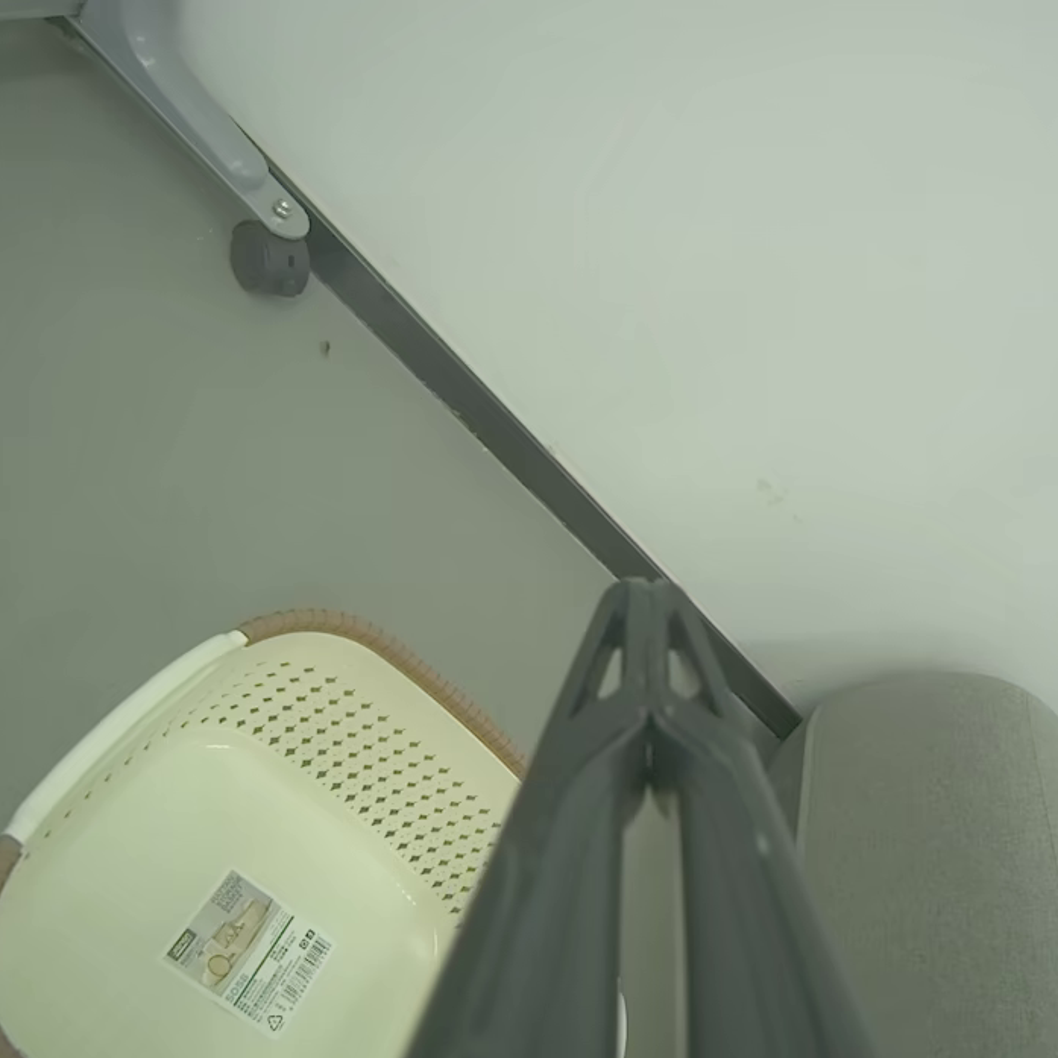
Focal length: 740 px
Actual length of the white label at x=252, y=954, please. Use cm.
Around 8.1 cm.
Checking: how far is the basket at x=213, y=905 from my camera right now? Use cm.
Around 42.1 cm.
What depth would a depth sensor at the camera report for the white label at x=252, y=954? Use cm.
Around 42.5 cm.
